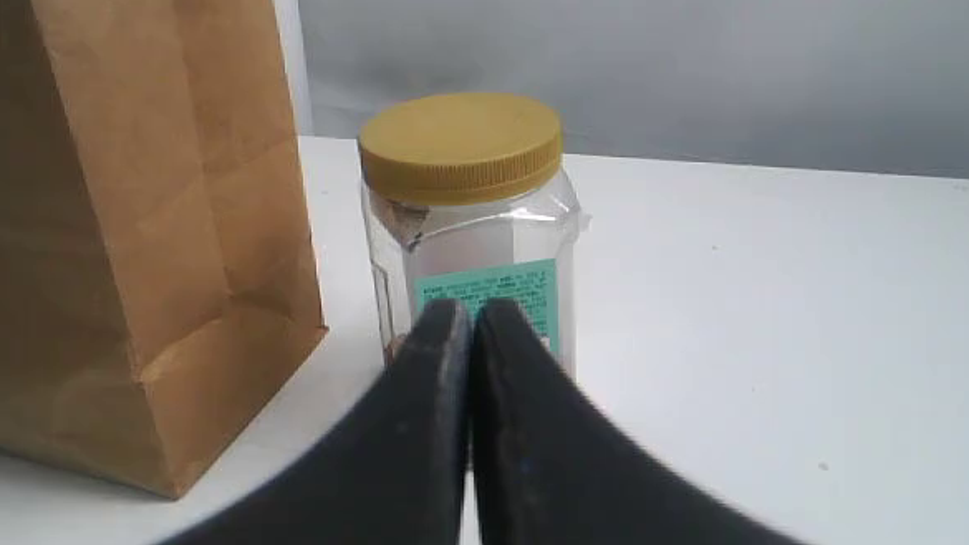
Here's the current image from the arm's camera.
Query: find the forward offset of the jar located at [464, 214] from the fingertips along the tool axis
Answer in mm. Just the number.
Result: 215
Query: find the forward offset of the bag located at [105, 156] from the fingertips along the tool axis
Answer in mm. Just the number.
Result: 216
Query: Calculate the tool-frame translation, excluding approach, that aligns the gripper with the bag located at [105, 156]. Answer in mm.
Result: 142 to the left, then 36 down
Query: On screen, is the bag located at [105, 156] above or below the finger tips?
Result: above
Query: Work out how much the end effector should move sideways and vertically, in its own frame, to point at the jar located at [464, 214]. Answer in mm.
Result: 3 to the right, then 63 down
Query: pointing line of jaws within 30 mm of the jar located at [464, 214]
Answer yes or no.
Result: no
